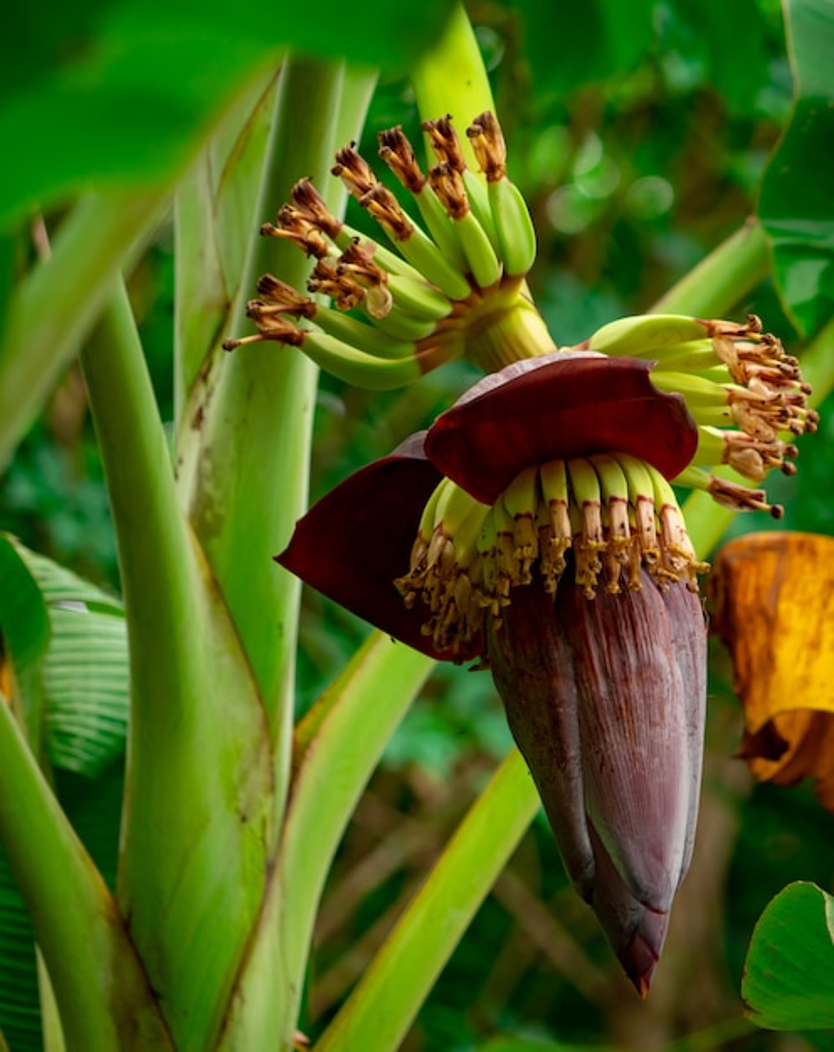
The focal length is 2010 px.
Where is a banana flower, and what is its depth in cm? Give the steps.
Position in the image: (533, 496)
Edges: (392, 133), (648, 987)
Apparent size = sqrt((648 - 392)**2 + (987 - 133)**2) = 892 px
True size ~ 47.8 cm
Distance = focal length * true size / apparent size = 2010 * 47.8 / 892 = 107.7 cm
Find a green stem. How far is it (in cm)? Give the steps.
Position in the image: (269, 417)
Edges: (279, 795), (300, 59)
Apparent size = sqrt((300 - 279)**2 + (795 - 59)**2) = 736 px
True size ~ 45.2 cm
Distance = focal length * true size / apparent size = 2010 * 45.2 / 736 = 123.4 cm
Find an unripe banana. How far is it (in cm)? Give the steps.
Position in the image: (358, 363)
Edges: (301, 345), (417, 378)
Apparent size = sqrt((417 - 301)**2 + (378 - 345)**2) = 121 px
True size ~ 6.8 cm
Distance = focal length * true size / apparent size = 2010 * 6.8 / 121 = 113.0 cm
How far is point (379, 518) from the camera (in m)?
1.140
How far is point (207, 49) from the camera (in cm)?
64.7
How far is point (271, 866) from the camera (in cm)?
121.7
